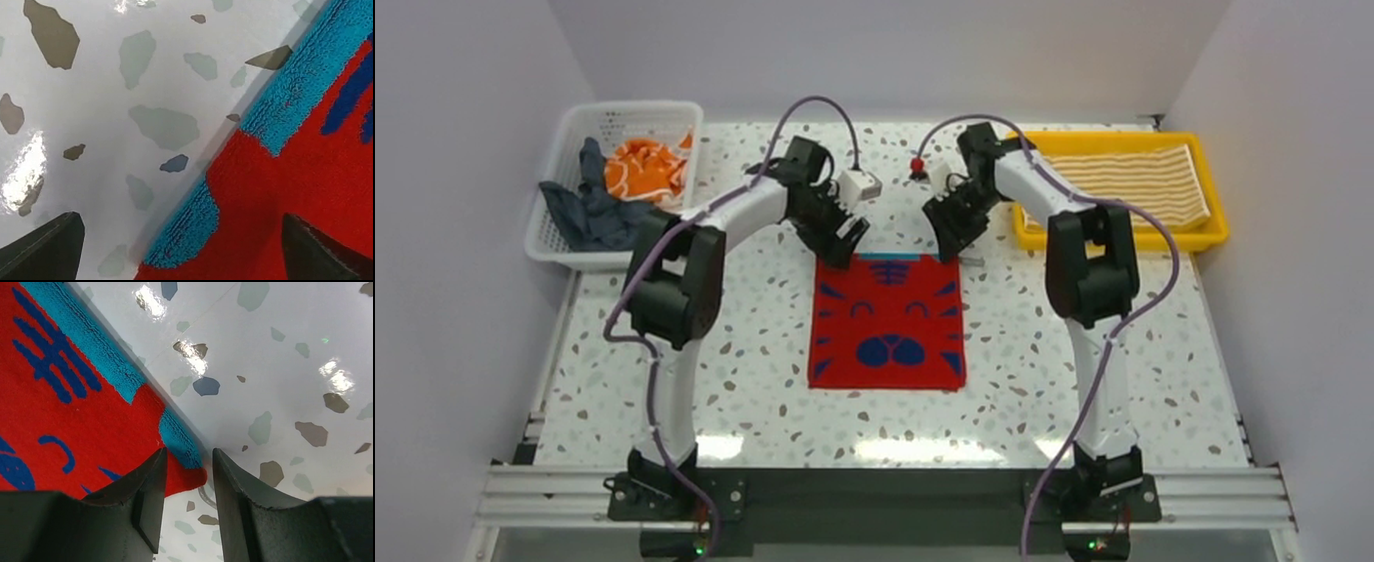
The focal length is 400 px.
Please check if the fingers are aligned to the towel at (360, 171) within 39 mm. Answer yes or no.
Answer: no
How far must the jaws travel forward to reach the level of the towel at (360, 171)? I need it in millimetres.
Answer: approximately 20 mm
